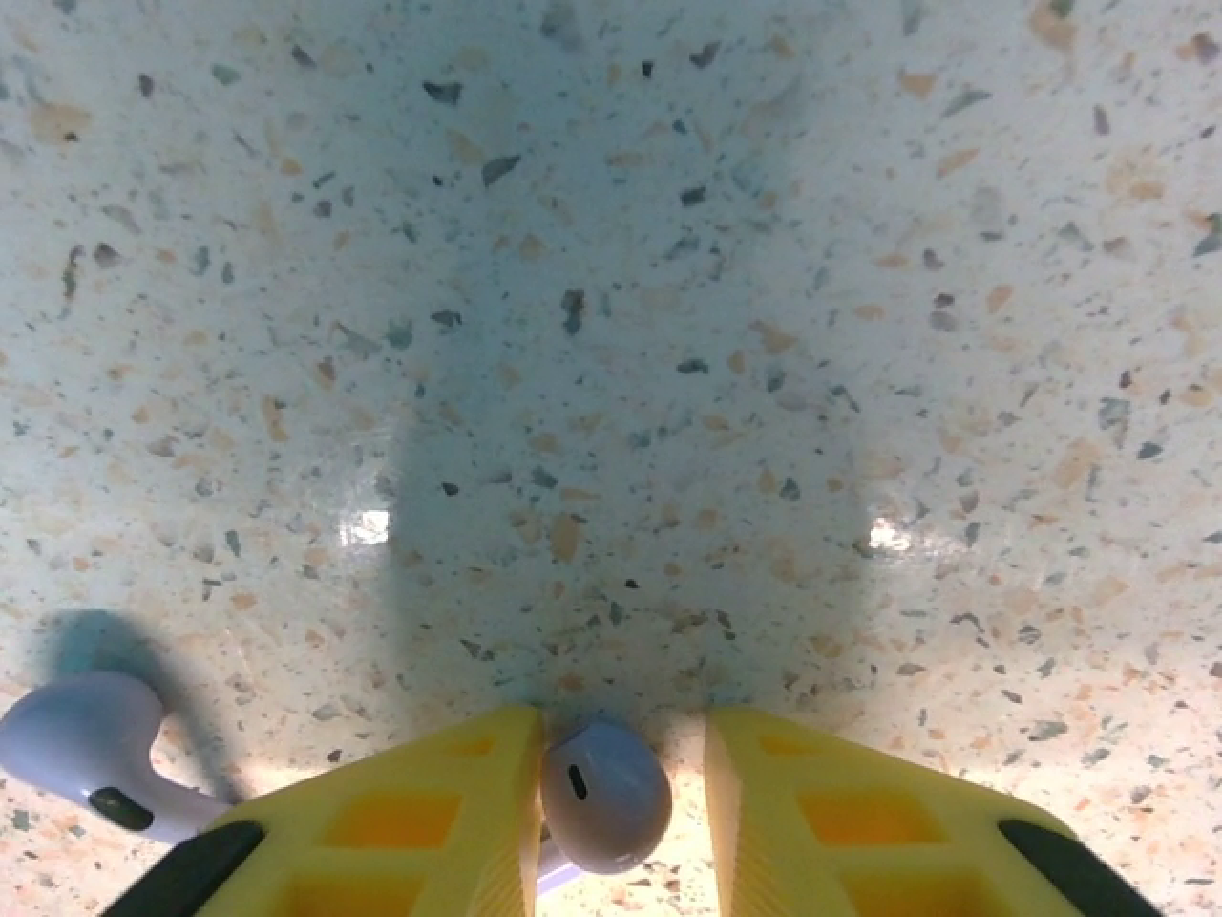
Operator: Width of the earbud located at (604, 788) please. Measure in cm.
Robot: roughly 1.5 cm
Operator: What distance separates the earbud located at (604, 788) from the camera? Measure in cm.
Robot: roughly 8.4 cm
